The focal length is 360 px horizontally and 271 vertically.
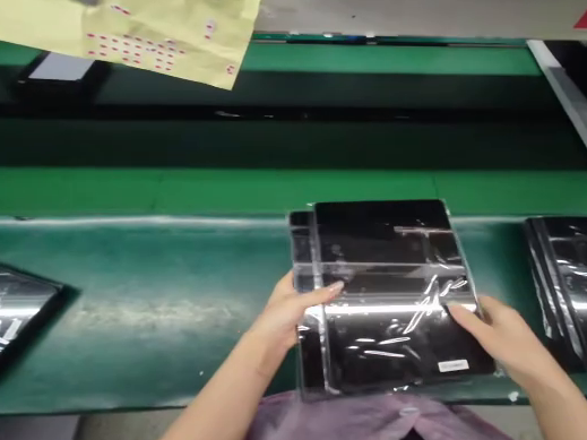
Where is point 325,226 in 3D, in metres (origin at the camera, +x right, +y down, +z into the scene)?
(0.058, 0.014, 0.626)

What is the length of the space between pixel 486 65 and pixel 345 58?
1.158 ft

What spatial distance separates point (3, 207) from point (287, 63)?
68.2 cm

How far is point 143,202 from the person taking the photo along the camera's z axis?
653 mm

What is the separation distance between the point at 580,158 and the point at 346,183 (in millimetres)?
534

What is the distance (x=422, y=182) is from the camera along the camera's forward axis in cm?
66.7

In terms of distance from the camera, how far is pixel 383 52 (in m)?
0.840

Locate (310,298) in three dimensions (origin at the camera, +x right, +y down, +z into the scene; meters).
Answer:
(0.020, 0.107, 0.388)

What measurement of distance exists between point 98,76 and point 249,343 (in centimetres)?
81.0

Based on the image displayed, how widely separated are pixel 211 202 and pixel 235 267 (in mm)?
160

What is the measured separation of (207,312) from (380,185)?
15.98 inches

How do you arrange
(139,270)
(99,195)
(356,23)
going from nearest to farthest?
(356,23)
(139,270)
(99,195)

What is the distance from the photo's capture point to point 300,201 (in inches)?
25.62

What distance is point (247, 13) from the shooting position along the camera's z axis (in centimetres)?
21.3

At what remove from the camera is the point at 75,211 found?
65.3 cm

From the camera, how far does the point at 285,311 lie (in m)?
0.384

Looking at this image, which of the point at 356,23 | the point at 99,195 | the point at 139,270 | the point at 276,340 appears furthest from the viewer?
the point at 99,195

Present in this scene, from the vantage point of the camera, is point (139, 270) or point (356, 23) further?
point (139, 270)

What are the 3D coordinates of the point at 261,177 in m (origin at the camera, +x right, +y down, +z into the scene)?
(-0.060, -0.109, 0.696)

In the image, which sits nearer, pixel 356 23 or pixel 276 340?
pixel 356 23

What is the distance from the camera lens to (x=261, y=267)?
0.601m

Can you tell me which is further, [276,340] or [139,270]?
[139,270]

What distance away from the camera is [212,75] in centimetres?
27.2
